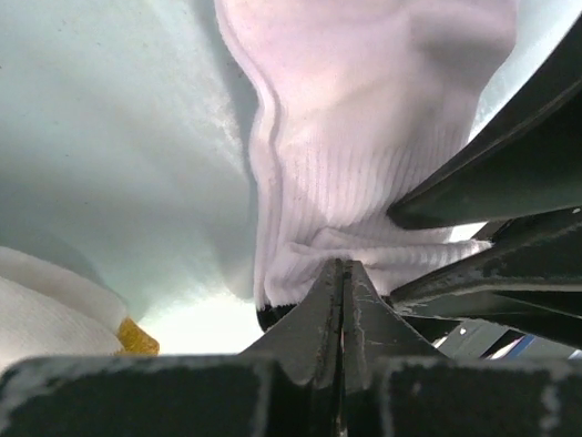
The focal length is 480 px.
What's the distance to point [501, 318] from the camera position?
13.7 cm

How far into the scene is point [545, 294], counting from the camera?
11.8 cm

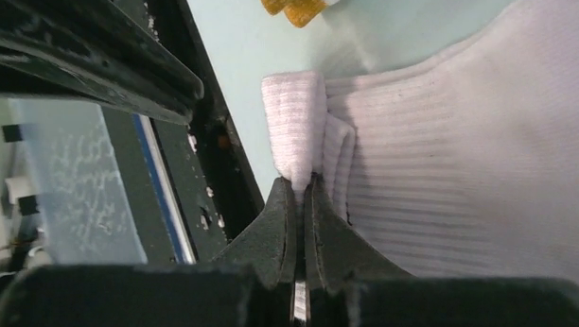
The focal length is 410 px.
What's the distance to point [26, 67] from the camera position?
9.9 cm

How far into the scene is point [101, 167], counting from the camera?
36.1 cm

